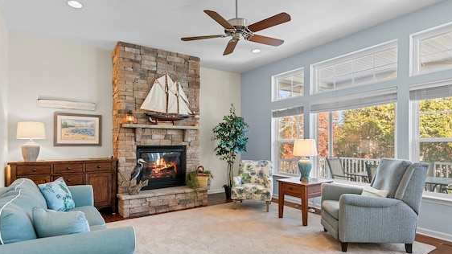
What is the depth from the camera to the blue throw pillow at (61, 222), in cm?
168.8
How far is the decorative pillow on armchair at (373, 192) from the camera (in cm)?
316.0
